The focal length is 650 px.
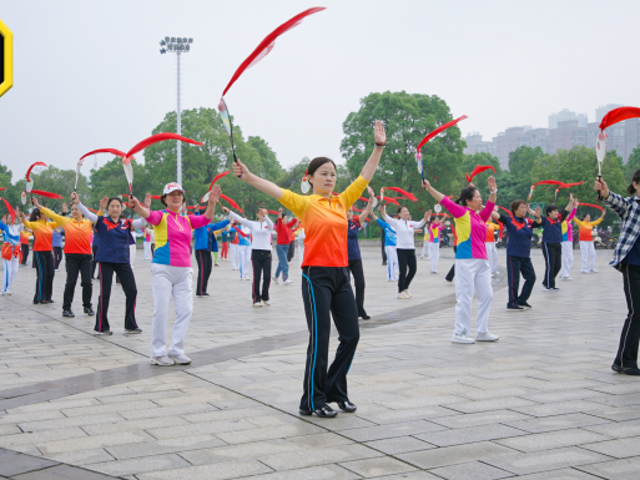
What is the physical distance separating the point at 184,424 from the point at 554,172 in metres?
65.1

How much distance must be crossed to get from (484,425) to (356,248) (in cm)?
660

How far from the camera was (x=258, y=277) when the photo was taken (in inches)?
535

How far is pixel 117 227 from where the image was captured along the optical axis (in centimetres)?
985

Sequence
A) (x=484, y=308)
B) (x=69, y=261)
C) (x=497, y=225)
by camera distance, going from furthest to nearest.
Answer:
(x=497, y=225) → (x=69, y=261) → (x=484, y=308)

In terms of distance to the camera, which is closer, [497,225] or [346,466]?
[346,466]

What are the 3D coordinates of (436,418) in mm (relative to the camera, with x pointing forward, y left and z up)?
(4885, -865, -1330)

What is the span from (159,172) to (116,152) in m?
52.4

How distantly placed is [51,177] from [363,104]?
3841 centimetres

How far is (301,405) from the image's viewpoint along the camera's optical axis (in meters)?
5.07

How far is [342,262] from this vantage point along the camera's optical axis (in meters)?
5.16

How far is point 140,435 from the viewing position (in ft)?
14.9

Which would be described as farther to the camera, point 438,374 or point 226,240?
point 226,240

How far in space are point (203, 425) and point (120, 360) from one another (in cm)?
314

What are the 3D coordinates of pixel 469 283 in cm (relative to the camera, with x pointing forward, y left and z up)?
(872, -199, -58)

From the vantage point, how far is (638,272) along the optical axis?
6419 mm

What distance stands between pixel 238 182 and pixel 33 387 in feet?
190

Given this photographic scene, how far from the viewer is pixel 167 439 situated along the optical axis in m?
4.45

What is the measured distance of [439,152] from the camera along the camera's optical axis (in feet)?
189

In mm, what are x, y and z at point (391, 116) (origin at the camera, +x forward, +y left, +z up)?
(58668, -6371, 11069)

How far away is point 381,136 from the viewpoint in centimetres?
536

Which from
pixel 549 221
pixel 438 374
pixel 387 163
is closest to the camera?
pixel 438 374

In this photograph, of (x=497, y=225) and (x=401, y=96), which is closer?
(x=497, y=225)
